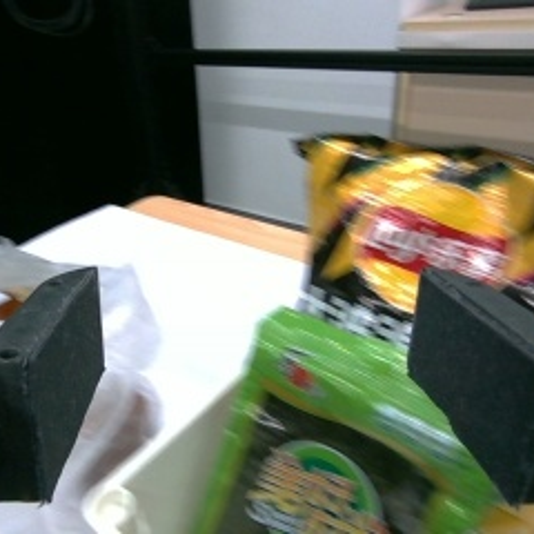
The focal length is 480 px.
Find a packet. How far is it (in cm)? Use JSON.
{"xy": [345, 461], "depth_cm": 19.7}
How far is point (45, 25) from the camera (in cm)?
138.2
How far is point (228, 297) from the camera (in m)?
0.465
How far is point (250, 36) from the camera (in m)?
1.491
